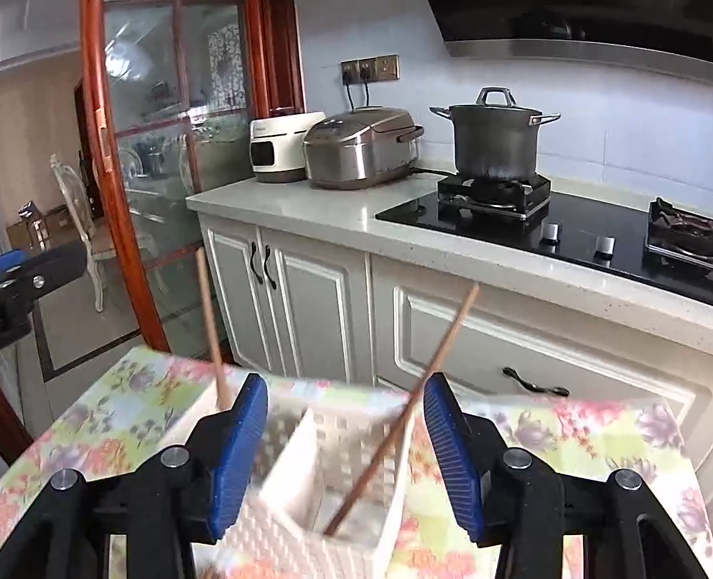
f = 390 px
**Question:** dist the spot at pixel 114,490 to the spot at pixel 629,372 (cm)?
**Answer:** 64.1cm.

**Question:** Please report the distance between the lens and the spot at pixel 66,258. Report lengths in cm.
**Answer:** 14.6cm.

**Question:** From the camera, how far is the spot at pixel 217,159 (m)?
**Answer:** 1.442m.

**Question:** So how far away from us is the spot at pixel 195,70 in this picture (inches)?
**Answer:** 48.3in.

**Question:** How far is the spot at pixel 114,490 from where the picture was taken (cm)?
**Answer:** 6.5cm.

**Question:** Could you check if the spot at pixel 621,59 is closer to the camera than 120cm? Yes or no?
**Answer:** Yes.

